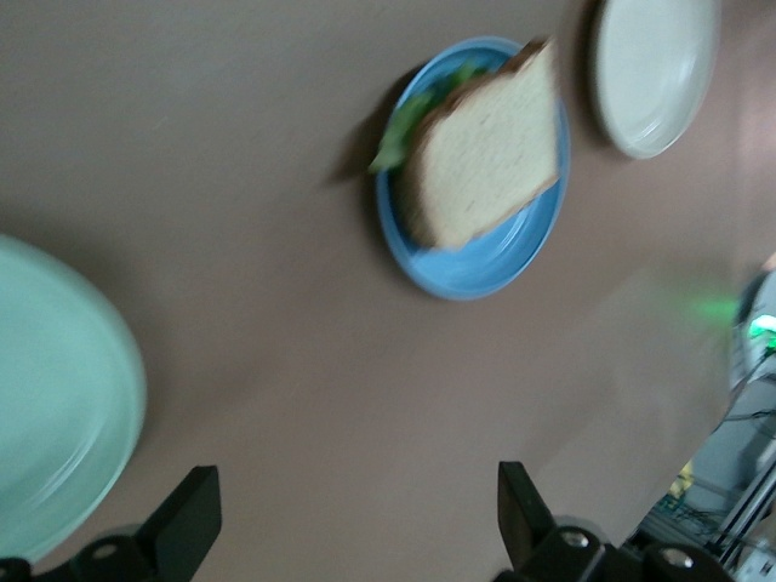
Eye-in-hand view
Which direction and how far sideways to align the fingertips with the top bread slice in inches? Use signs: + is left.
=> -3.1
how far in front of the tool tip is the top bread slice, along the approach
Report lengths in inches.
=> 7.9
Gripper needs to face the mint green plate near column 70, row 366. What's the shift across and up/down in inches? Positive means left and down.
=> 6.8, -0.5
Can you confirm the blue plate near column 473, row 272 lies to the right of the end effector? Return a boolean.
=> True
How far is the mint green plate near column 70, row 366 beyond where the jaws currently end, along the gripper axis in inches?
=> 4.0
How much approach distance remains between the fingertips and the blue plate near column 473, row 272 in inches?
=> 10.4
by how far is the blue plate near column 473, row 272 above or below the gripper axis in the wrist cam image
Report lengths in inches. Positive means down.
=> -2.4
